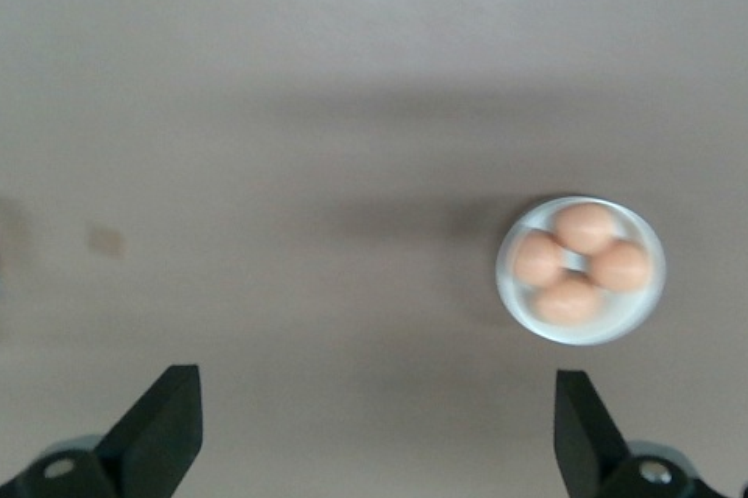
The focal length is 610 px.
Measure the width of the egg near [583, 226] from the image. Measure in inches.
~1.8 in.
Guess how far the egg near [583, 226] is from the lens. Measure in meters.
~0.445 m.
